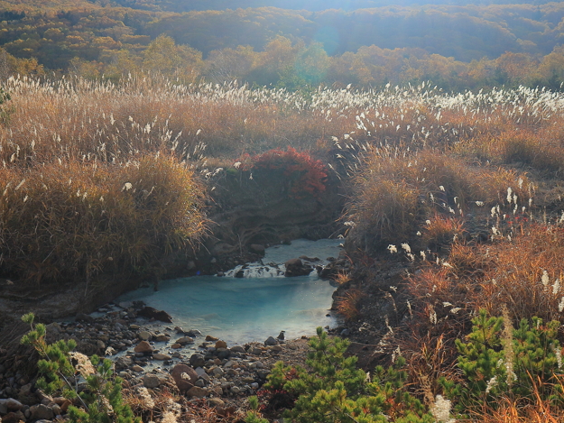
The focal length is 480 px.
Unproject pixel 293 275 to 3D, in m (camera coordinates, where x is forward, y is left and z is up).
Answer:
(7.46, -0.16, -1.00)

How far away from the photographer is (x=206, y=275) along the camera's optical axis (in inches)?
286

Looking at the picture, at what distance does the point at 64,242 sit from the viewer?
18.8 feet

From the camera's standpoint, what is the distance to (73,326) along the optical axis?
5.20m

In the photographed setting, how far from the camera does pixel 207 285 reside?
6.93 metres

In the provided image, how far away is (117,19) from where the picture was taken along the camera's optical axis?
4040 centimetres

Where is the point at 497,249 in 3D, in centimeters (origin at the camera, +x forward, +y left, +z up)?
(539, -228, -41)

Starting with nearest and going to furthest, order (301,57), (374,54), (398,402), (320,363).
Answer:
1. (320,363)
2. (398,402)
3. (301,57)
4. (374,54)

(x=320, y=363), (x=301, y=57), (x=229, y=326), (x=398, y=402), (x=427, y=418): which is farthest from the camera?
(x=301, y=57)

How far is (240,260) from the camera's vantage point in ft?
25.5

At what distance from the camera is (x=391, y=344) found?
14.7 ft

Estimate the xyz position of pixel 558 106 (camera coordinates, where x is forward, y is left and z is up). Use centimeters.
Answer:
(1224, -648, 247)

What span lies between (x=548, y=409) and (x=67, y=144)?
7365 millimetres

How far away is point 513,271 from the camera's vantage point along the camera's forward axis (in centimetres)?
455

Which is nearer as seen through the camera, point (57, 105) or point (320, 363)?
point (320, 363)

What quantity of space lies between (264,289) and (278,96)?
7.66 meters

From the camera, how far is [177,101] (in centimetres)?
1050

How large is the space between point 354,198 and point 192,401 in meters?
5.28

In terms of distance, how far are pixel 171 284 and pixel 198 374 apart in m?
2.54

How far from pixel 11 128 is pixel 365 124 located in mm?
7418

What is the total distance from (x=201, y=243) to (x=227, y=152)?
3.11 m

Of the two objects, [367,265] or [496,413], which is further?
[367,265]

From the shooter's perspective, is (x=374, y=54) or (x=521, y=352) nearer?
(x=521, y=352)
